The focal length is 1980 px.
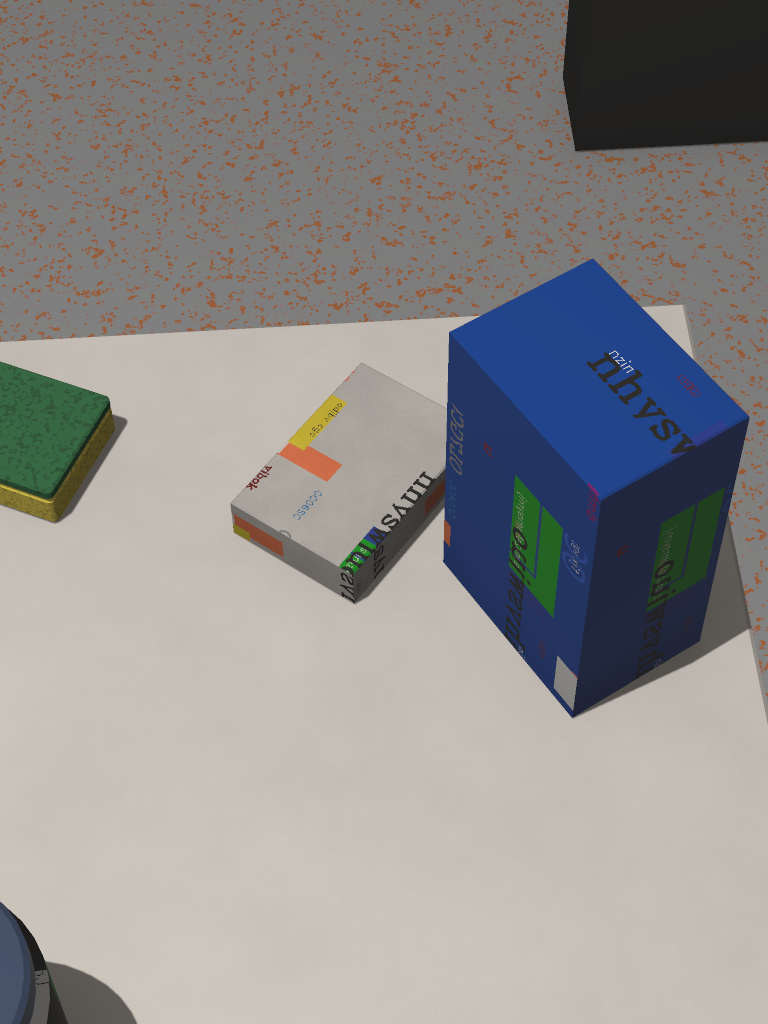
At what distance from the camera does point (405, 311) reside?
1.986 metres

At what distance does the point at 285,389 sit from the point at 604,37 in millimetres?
1160

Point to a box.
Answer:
(586,482)

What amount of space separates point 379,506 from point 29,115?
4.630 ft

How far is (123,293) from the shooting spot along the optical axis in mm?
2004

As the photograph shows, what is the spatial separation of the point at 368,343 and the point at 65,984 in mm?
344

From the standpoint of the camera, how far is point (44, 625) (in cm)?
86.2

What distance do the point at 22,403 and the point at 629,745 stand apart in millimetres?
315

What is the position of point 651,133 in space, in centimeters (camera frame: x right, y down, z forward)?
(28.3, -40.0, 209.8)

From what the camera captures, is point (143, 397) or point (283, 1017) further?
point (143, 397)

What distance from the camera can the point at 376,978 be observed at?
0.766 metres

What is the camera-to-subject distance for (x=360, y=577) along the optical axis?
85.7cm

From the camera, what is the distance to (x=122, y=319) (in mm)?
1983

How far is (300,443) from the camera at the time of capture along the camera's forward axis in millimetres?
889

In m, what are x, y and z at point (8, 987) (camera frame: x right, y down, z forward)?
(-0.123, 0.156, 0.649)

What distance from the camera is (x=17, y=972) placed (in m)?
0.652

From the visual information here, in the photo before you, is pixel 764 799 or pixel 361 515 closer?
pixel 764 799

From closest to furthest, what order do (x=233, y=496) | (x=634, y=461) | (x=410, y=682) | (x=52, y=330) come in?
(x=634, y=461)
(x=410, y=682)
(x=233, y=496)
(x=52, y=330)
